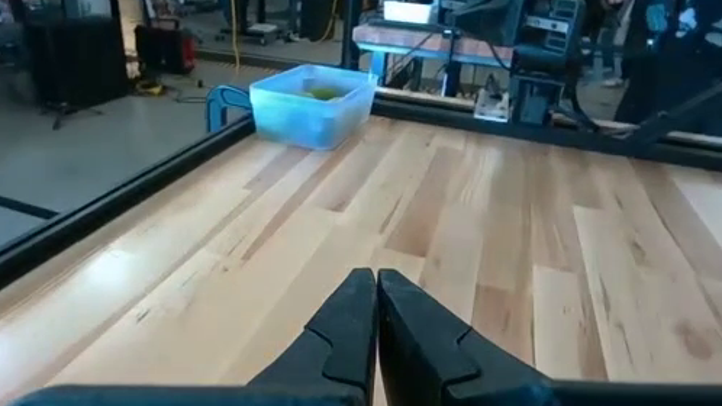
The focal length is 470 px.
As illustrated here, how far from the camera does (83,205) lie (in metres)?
0.394

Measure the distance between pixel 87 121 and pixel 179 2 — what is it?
2700 mm

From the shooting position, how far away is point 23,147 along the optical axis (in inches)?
102.40

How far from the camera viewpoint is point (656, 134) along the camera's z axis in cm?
66.1

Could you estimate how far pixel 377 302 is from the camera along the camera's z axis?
0.284 feet

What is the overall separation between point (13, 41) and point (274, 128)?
353.8 cm

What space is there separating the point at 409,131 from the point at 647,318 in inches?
16.44

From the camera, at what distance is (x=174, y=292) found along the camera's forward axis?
1.099 feet

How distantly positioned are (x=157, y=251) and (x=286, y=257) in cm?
10.6

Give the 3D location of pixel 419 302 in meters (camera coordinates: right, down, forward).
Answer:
(0.011, 0.018, 0.086)

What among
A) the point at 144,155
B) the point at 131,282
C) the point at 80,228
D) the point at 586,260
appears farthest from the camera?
the point at 144,155

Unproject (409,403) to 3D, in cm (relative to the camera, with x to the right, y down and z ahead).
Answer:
(0.8, 3.2, 7.5)

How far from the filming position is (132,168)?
2.461 metres

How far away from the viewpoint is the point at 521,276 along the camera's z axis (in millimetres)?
393

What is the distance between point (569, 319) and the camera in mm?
348

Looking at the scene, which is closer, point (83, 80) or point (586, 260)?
point (586, 260)

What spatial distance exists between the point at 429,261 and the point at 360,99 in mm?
328

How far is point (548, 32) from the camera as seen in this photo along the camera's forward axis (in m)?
0.517

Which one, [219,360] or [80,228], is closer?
[219,360]

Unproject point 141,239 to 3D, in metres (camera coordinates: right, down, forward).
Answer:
(-0.188, 0.032, 0.390)

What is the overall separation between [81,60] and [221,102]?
318.8cm

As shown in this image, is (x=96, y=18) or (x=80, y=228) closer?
(x=80, y=228)

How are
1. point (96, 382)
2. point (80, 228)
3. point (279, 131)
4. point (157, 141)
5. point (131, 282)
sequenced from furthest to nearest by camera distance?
1. point (157, 141)
2. point (279, 131)
3. point (80, 228)
4. point (131, 282)
5. point (96, 382)
